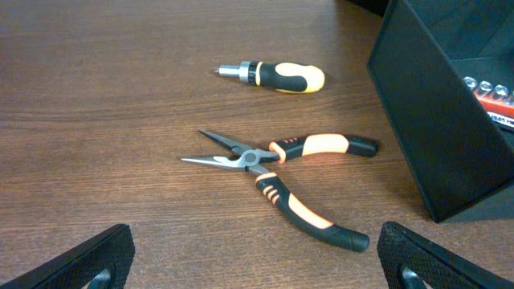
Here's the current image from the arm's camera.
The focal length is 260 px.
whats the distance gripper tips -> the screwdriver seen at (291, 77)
7.4 in
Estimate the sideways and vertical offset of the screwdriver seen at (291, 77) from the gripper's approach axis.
1.3 in to the right, 0.8 in up
